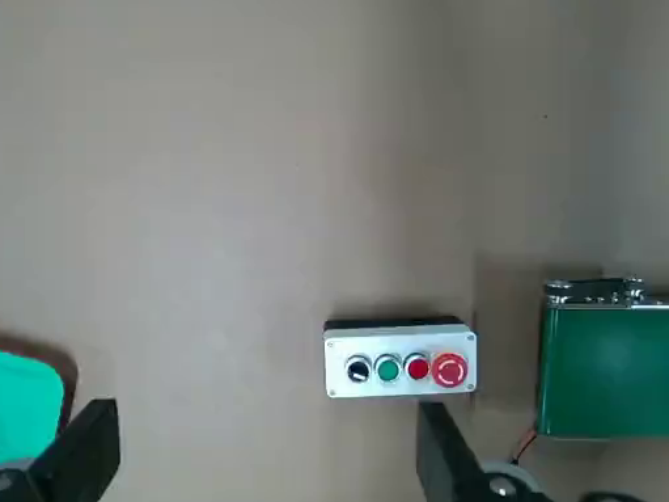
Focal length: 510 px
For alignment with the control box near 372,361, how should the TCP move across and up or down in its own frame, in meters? Right by 0.085m, down by 0.132m.
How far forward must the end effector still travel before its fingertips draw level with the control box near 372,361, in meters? 0.403m.
